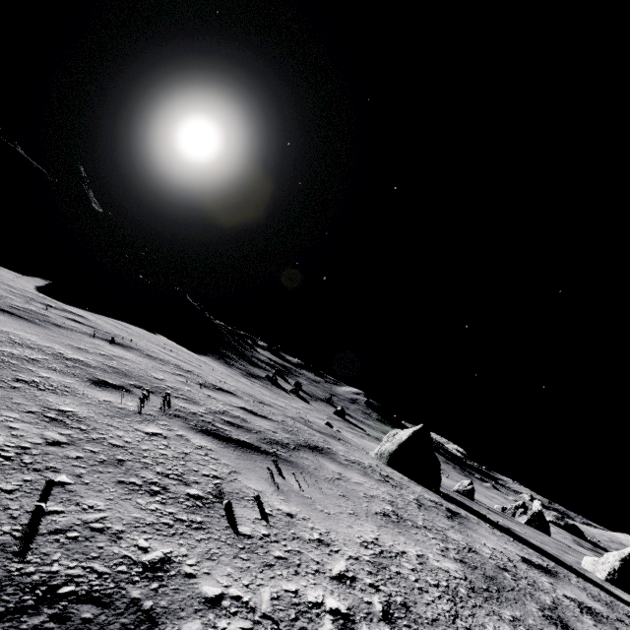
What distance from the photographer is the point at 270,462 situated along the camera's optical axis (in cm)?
295

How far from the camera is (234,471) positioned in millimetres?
2334

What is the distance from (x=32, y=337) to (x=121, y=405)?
1.90 meters

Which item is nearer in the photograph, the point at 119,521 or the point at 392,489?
the point at 119,521

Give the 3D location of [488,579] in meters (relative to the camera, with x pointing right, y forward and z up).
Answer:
(1.38, 2.50, -2.10)

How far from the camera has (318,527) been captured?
6.62 ft

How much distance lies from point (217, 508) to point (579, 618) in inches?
127

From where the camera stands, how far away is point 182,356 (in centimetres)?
1029

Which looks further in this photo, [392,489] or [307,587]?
[392,489]

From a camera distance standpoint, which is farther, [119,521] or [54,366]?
[54,366]

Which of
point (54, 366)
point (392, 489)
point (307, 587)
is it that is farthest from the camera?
point (392, 489)

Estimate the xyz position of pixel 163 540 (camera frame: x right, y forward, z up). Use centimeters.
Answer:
(-62, 129, -93)

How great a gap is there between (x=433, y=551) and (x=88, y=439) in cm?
264

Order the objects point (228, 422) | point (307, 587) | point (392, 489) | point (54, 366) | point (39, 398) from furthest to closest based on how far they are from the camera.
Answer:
point (392, 489)
point (228, 422)
point (54, 366)
point (39, 398)
point (307, 587)

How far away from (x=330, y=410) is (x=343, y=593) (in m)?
40.1

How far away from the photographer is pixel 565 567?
186 inches

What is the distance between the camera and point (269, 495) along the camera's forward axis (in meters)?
2.17

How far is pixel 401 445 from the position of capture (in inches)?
283

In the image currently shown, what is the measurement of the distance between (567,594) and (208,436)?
155 inches

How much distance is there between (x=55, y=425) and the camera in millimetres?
1829

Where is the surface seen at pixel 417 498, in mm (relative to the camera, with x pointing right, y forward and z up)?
(1419, 4344, -2532)

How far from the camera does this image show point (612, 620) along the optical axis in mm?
3029

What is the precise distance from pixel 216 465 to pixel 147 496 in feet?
2.57
